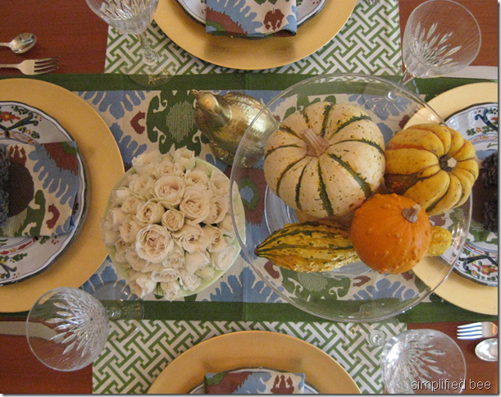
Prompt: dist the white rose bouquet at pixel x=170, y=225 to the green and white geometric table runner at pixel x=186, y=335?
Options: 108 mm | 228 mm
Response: 228 mm

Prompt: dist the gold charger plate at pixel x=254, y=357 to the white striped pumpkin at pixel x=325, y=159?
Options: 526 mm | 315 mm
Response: 315 mm

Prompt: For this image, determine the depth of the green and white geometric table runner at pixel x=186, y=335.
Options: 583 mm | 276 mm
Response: 583 mm

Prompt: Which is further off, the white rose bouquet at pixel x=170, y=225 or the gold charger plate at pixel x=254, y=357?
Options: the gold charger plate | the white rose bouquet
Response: the gold charger plate

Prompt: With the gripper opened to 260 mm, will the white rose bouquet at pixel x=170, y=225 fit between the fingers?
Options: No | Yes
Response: Yes

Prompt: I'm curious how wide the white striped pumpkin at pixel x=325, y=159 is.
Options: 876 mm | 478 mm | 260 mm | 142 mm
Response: 142 mm

